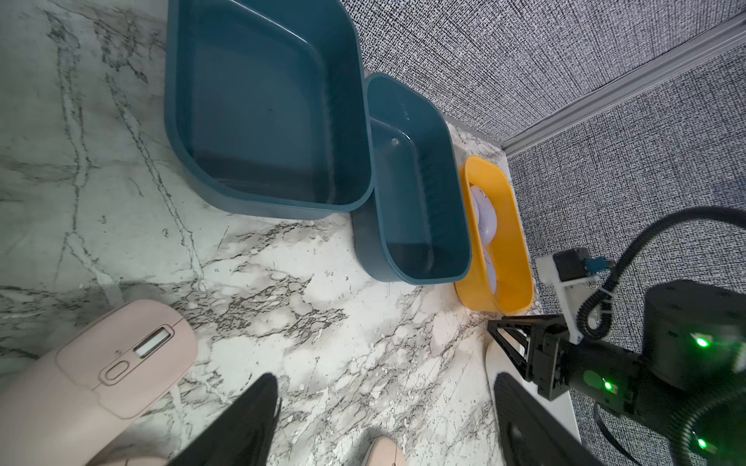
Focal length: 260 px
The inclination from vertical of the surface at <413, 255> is 89°.
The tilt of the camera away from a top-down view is 41°.
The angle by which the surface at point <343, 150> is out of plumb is 6°.
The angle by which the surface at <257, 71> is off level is 1°.
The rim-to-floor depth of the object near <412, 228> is 6.2 cm.
